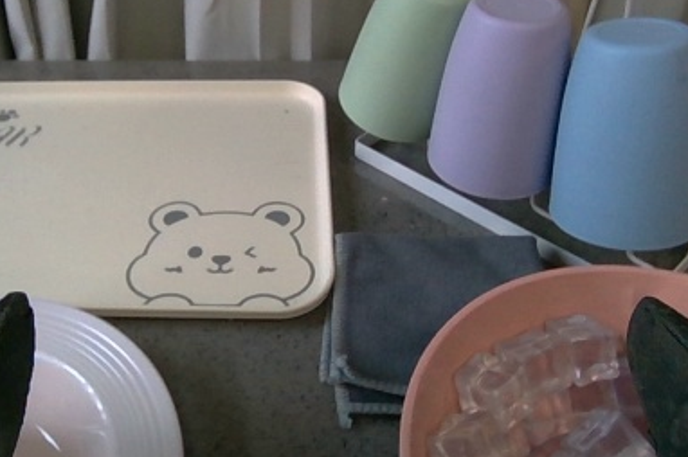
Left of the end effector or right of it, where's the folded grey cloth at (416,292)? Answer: Right.
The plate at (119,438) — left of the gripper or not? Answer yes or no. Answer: Yes.
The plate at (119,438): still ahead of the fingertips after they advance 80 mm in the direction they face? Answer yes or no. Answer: Yes.
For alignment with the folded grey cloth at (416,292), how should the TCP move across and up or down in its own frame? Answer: Right 2.9 in, down 7.9 in.
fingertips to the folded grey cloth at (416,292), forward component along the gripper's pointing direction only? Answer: 9.3 in.
